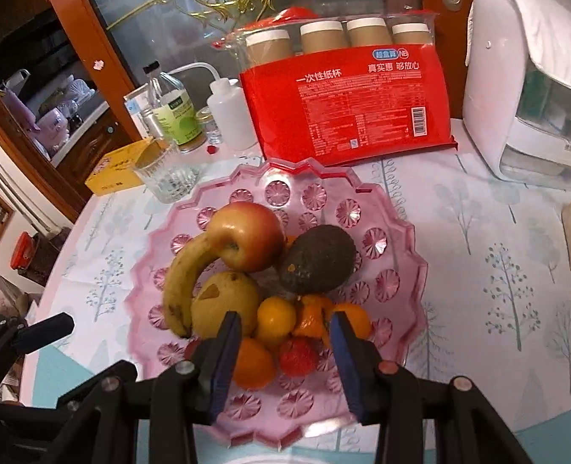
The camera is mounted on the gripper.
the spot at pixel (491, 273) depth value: 22 cm.
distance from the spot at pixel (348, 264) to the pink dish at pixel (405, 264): 5 cm.
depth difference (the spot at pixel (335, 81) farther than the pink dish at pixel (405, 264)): 8 cm.
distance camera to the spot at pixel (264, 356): 18 cm.
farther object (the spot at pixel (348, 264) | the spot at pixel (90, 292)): The spot at pixel (90, 292).
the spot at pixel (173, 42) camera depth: 39 cm.
